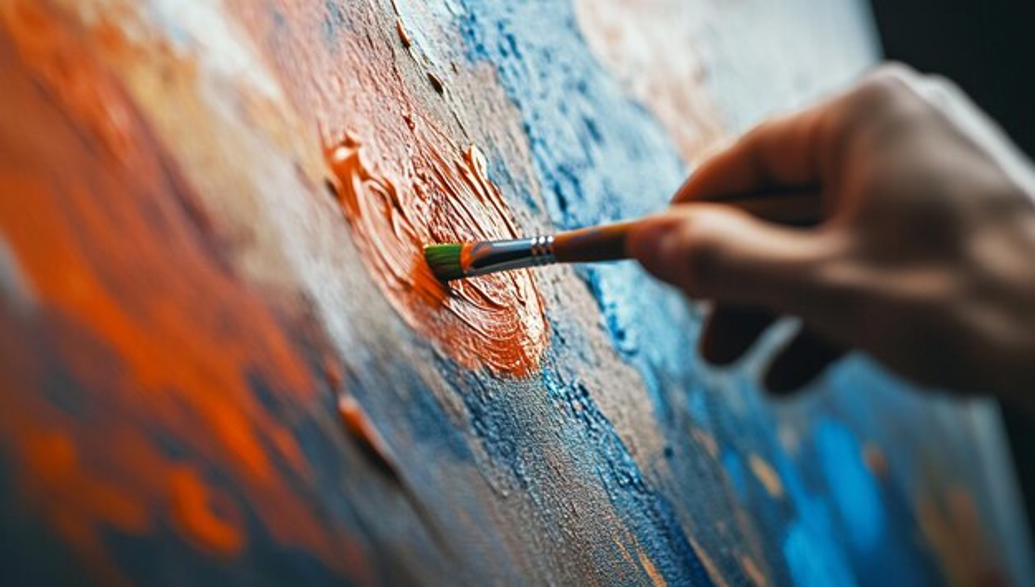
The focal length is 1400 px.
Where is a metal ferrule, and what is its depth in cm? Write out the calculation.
Pixel: (510, 255)
Edge pixels: (465, 263), (553, 248)
Span in the image = √((553 - 465)² + (263 - 248)²) = 89 px
True span ≈ 2.8 cm
Depth = focal length × true span / span in the image = 1400 × 2.8 / 89 = 44.0 cm
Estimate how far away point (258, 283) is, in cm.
38.0
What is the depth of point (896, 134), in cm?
34.0
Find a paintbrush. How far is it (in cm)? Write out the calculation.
Pixel: (596, 240)
Edge pixels: (434, 267), (817, 200)
Span in the image = √((817 - 434)² + (267 - 200)²) = 389 px
True span ≈ 12.0 cm
Depth = focal length × true span / span in the image = 1400 × 12.0 / 389 = 43.2 cm
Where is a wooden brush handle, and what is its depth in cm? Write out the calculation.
Pixel: (617, 232)
Edge pixels: (554, 252), (815, 199)
Span in the image = √((815 - 554)² + (252 - 199)²) = 266 px
True span ≈ 7.6 cm
Depth = focal length × true span / span in the image = 1400 × 7.6 / 266 = 40.0 cm
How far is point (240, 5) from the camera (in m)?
0.407
